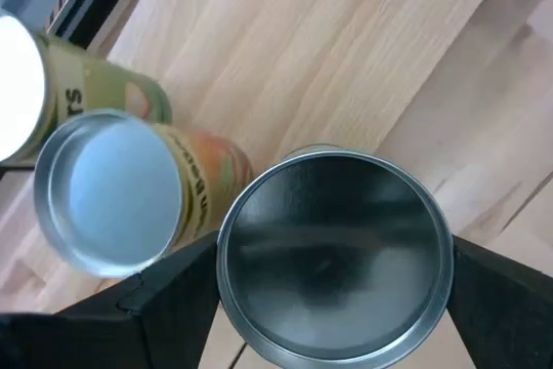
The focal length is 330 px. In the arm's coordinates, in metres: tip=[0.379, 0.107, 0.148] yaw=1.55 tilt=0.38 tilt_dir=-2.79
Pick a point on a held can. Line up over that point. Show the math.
Held can: at (335, 269)
Going straight down, the gripper lands at: (330, 245)
Error right in the image ≈ 0.002 m
Error up in the image ≈ -0.004 m
Image right, in the arm's axes = (cos(yaw), sin(yaw)) = (cos(1.55), sin(1.55)) = (0.021, 1.000)
Image up, in the arm's axes = (-sin(yaw), cos(yaw)) = (-1.000, 0.021)
Move = error right · image right + error up · image up = 0.002 · (0.021, 1.000) + (-0.004) · (-1.000, 0.021) = (0.004, 0.002) m
Target = tip + move = (0.379, 0.107) + (0.004, 0.002) = (0.383, 0.109) m
Distance to move = √(0.004² + 0.002²) = 0.004 m
Lined up before moving (within 0.02 m)? 0.004 < 0.02, so yes
